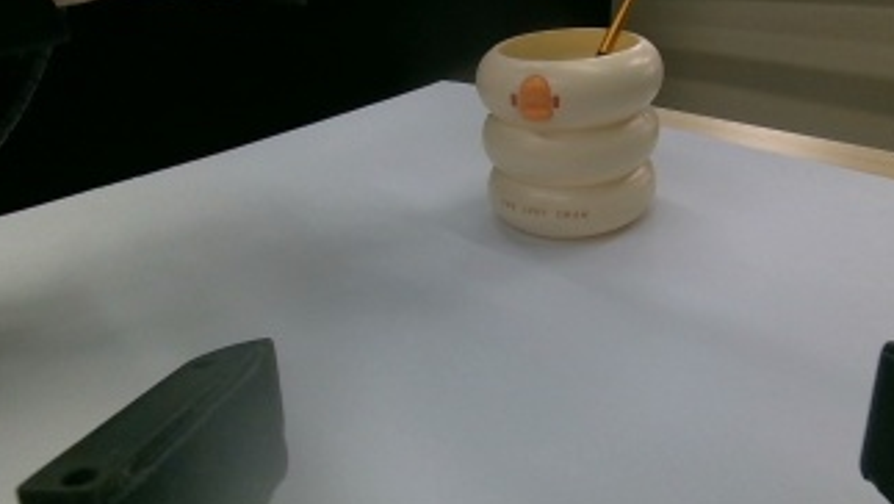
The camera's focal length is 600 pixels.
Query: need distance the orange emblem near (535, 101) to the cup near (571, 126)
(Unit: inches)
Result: ~0.9 inches.
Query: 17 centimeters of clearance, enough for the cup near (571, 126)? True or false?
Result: True.
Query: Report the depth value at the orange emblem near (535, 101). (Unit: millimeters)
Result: ~297 millimeters.
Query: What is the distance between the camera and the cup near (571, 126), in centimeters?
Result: ~30.5 centimeters.
